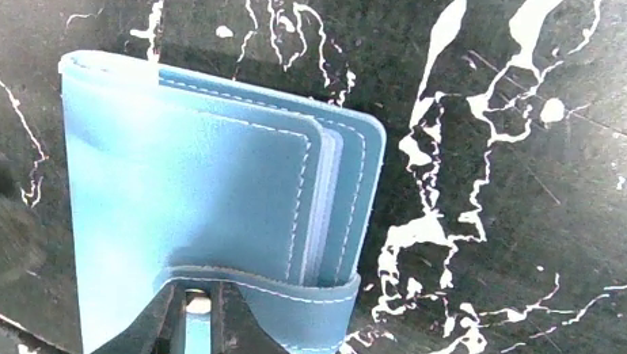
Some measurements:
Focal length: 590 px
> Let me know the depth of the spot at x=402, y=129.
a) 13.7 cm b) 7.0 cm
a
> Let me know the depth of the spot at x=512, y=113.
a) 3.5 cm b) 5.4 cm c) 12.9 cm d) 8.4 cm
c
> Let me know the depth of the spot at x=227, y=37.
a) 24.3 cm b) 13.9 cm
b
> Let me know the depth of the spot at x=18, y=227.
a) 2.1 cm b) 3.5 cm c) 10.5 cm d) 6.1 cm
c
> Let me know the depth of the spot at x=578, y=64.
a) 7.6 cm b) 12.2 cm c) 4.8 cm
b
